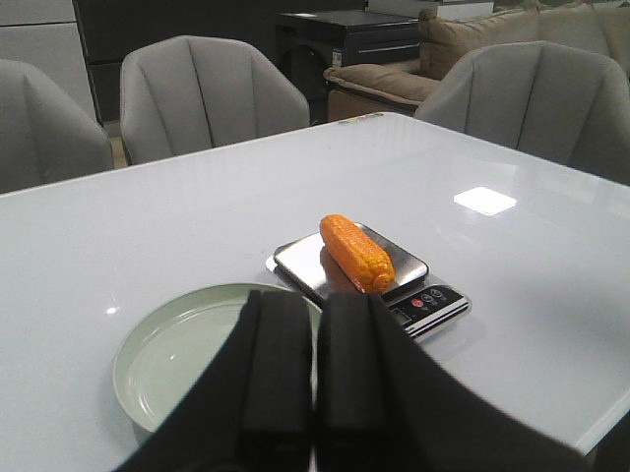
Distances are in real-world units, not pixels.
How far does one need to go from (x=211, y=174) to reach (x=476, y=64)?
723 mm

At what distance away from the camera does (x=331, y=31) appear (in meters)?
2.109

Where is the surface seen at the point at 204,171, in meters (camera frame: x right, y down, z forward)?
(-0.201, -0.077, 0.870)

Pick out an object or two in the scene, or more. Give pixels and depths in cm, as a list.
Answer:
- corn [356,253]: 49.5 cm
- plate [177,344]: 46.6 cm
- scale [300,262]: 54.5 cm

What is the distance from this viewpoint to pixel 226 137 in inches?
50.47

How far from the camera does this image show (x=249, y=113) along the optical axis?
1.279 m

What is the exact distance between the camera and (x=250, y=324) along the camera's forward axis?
0.098m

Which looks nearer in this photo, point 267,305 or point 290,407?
point 290,407

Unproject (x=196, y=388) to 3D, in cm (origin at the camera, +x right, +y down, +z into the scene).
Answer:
(-1.9, 2.8, 7.9)

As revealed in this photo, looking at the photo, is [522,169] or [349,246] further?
[522,169]

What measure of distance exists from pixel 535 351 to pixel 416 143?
1.960 ft

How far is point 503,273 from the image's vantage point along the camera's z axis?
0.593 m

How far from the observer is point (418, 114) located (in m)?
1.158

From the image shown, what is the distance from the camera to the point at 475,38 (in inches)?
80.66

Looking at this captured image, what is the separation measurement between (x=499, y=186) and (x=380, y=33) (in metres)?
1.506

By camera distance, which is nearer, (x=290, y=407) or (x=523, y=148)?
(x=290, y=407)

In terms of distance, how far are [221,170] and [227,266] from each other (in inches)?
12.40

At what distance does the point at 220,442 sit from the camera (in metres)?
0.067
